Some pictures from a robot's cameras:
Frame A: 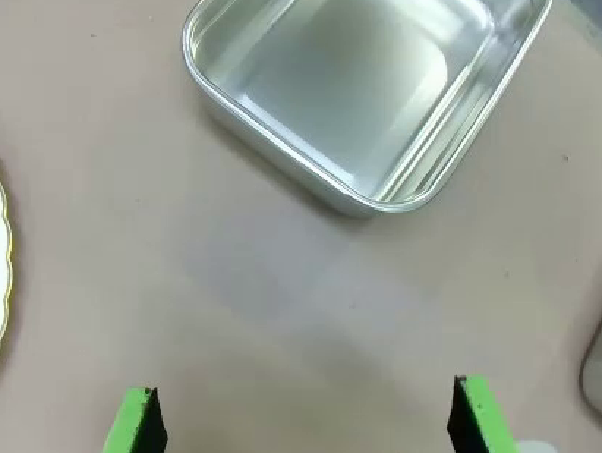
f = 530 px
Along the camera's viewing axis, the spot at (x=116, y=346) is 23.5 centimeters out.
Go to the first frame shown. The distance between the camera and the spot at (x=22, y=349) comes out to 22.6 centimeters.
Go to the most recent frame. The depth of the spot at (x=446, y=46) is 28.7 centimeters.
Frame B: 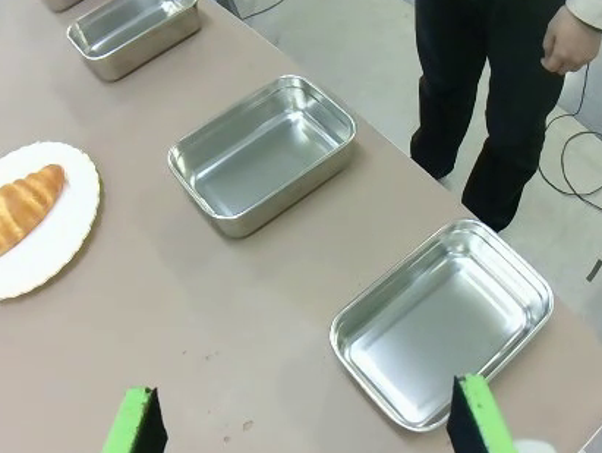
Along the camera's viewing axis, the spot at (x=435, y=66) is 116.6 centimeters out.
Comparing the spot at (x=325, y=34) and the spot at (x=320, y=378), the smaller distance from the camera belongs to the spot at (x=320, y=378).
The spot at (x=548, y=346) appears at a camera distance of 46.7 centimeters.
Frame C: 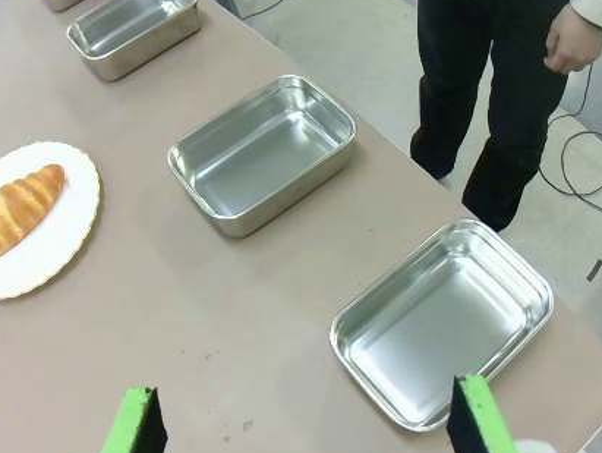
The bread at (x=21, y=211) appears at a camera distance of 56.2 centimeters.
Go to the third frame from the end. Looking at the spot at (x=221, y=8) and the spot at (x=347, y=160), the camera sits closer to the spot at (x=221, y=8).
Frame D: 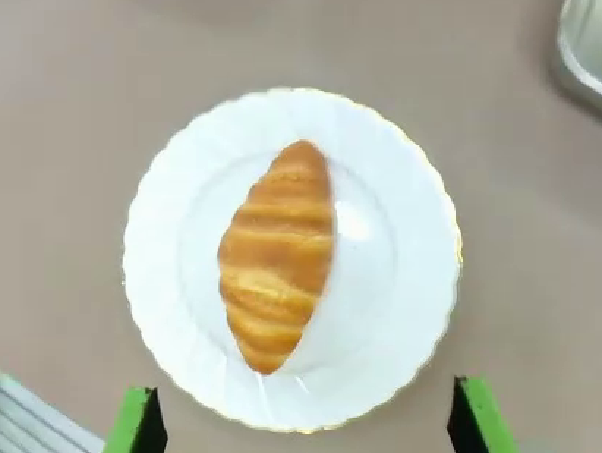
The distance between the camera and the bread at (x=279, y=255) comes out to 30.5 centimeters.
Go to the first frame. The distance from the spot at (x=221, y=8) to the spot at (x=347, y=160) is 9.7 centimeters.
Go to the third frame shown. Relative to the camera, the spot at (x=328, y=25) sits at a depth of 213.1 centimeters.
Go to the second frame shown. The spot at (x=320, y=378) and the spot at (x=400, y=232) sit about 17.3 centimeters from each other.
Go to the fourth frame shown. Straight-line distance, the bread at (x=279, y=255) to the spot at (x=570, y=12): 22.7 centimeters.
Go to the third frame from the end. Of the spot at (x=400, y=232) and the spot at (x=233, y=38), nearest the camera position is the spot at (x=400, y=232).
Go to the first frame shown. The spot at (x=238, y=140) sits 26.1 centimeters from the camera.
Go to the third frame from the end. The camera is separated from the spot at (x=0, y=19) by 84.7 centimeters.
